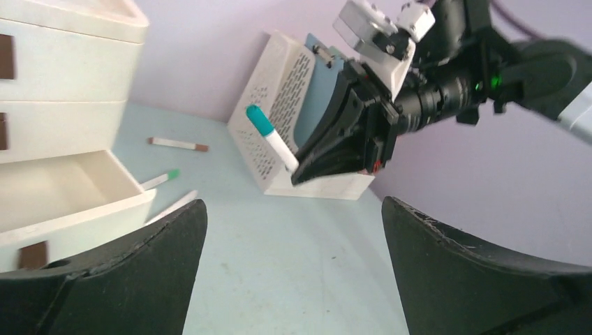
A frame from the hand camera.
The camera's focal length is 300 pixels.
Distance of the teal cap at (x=255, y=115) from the lens?
Answer: 10.0 inches.
Whether the teal cap at (x=255, y=115) is to the gripper's right.
Answer: No.
What side-to-side motion aligns the claw with the drawer at (x=54, y=129)?
Answer: 10.3 inches to the left.
